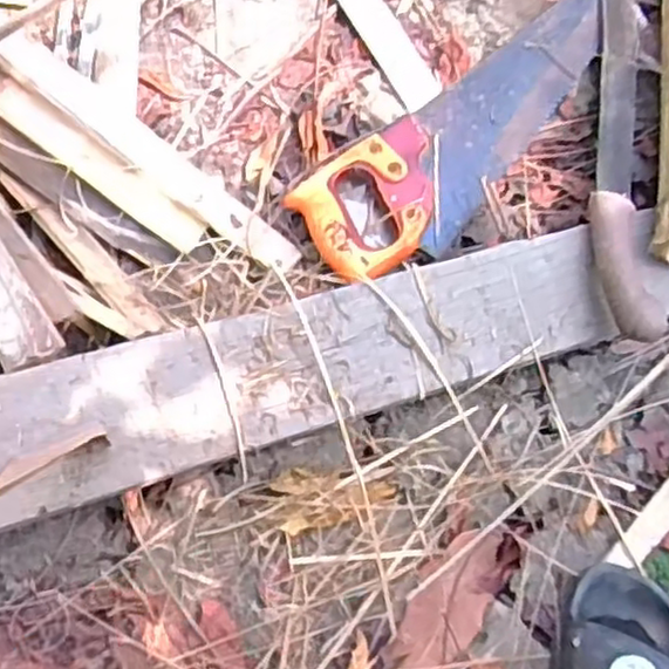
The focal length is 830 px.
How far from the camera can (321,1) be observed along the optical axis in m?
0.852

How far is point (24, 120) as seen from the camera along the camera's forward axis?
714mm

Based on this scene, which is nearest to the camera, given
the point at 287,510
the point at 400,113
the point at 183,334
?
the point at 183,334

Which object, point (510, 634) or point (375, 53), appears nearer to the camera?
point (510, 634)

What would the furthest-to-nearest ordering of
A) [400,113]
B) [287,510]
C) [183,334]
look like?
[400,113] → [287,510] → [183,334]

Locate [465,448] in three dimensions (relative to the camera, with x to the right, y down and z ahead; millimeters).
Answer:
(108, 94, 705)

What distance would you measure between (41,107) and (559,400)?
1.702 ft

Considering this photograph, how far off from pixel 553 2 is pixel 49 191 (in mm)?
560

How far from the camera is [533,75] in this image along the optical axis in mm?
831

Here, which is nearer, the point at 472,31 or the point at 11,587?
the point at 11,587

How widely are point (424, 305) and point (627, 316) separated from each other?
159mm

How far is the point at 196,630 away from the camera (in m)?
0.664

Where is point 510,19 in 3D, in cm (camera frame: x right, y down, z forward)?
(18.5, -33.1, 86.4)

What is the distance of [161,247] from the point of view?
0.717 meters

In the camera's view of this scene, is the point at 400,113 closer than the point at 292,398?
No

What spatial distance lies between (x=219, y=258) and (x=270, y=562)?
0.260 meters

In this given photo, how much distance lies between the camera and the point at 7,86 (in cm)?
71.0

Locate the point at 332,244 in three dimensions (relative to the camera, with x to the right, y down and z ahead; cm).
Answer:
(-0.2, -7.8, 71.5)

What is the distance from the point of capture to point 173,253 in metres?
0.718

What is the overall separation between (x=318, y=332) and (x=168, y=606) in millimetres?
248

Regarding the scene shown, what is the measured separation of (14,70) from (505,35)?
488 mm

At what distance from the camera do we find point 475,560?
0.701 metres

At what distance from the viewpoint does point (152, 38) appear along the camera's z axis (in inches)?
32.73
